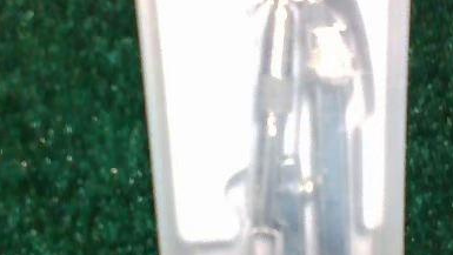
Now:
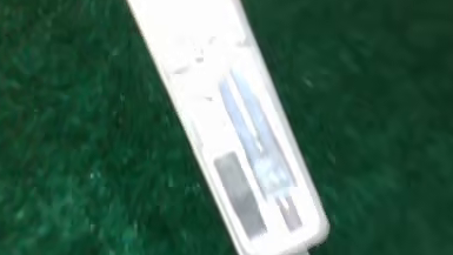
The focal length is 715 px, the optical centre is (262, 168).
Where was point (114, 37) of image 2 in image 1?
[75, 105]
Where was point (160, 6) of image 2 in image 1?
[201, 73]
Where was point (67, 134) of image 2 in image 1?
out of view
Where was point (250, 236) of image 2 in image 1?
out of view
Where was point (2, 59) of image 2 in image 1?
out of view
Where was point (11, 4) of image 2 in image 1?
out of view
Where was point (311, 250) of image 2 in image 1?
out of view
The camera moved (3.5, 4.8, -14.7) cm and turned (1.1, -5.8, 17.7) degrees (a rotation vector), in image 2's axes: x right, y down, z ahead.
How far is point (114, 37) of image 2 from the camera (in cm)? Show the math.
Same point in image 1: (75, 105)
Lens distortion: small
With the camera's turn undone = (75, 105) rotated by (-1.1, 5.8, -17.7) degrees = (142, 167)
Shift in y = 167 - 37 = 130 px
Pixels from centre = 167 - 168 = -1 px
Depth = (focal length × move down - pixels from centre × move ahead) / shift = (715 × 4.8 - (-1) × (-14.7)) / 130 = (3432 - 14.7) / 130 = 3417.3 / 130 = 26.3 cm
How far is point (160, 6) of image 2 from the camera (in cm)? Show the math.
Same point in image 1: (201, 73)
Lens distortion: small
With the camera's turn undone = (201, 73) rotated by (-1.1, 5.8, -17.7) degrees = (249, 99)
Shift in y = 99 - 6 = 93 px
Pixels from centre = 99 - 168 = -69 px
Depth = (focal length × move down - pixels from centre × move ahead) / shift = (715 × 4.8 - (-69) × (-14.7)) / 93 = (3432 - 1014.3) / 93 = 2417.7 / 93 = 26.0 cm
